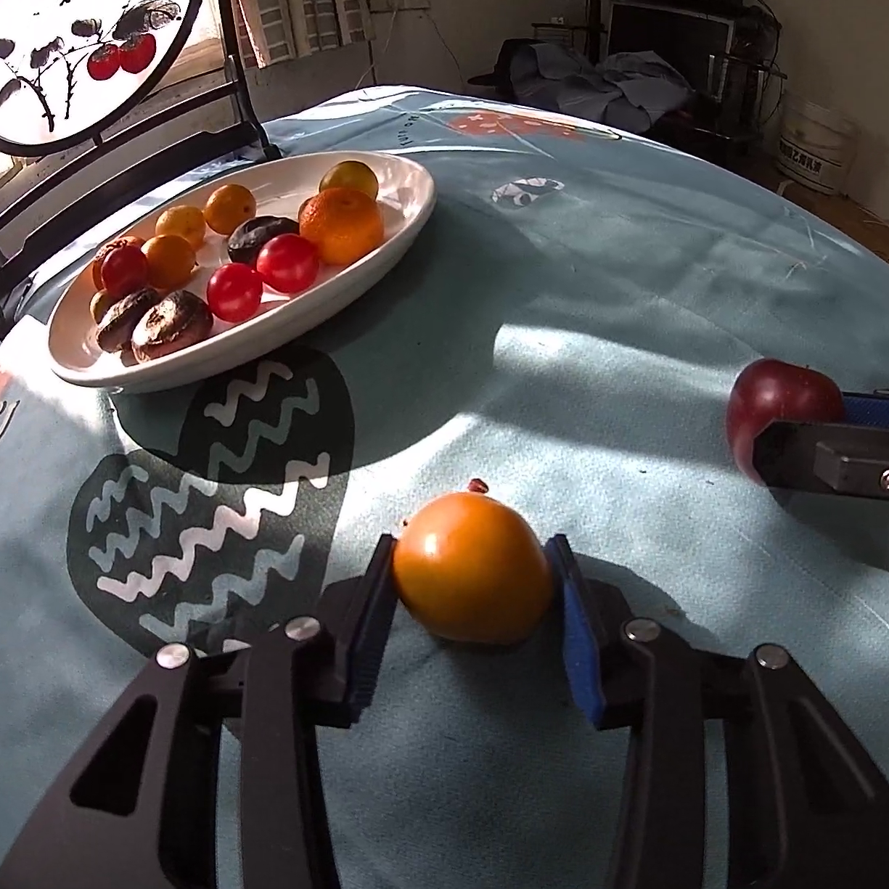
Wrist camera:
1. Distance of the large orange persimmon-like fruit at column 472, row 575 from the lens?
9.3 cm.
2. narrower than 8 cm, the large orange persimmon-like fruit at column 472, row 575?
Yes.
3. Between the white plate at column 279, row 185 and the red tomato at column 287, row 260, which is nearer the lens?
The red tomato.
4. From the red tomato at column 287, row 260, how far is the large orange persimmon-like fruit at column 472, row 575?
17.0 cm.
